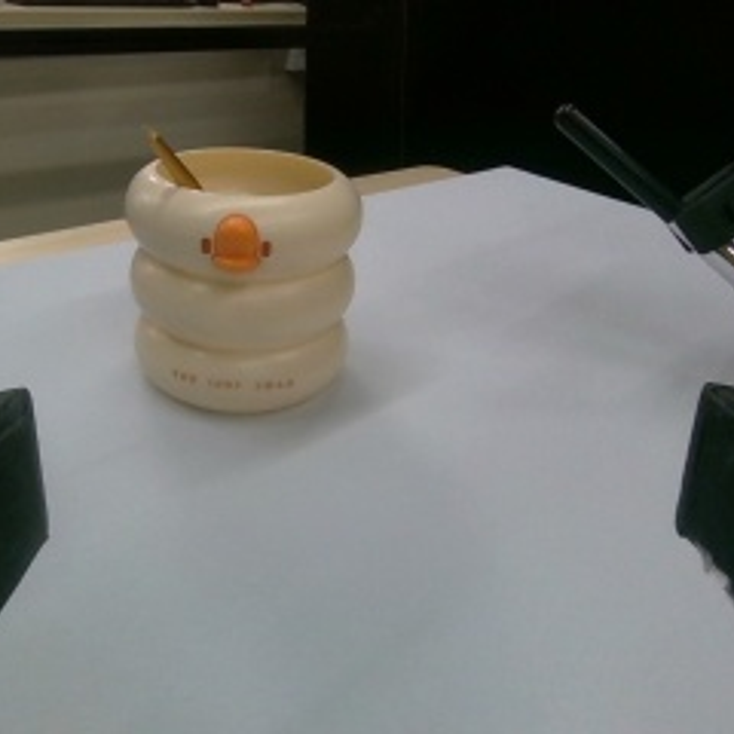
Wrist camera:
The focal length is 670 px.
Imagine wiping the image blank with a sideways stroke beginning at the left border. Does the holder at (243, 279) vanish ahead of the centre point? Yes
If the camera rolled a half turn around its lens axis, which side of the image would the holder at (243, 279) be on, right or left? Right
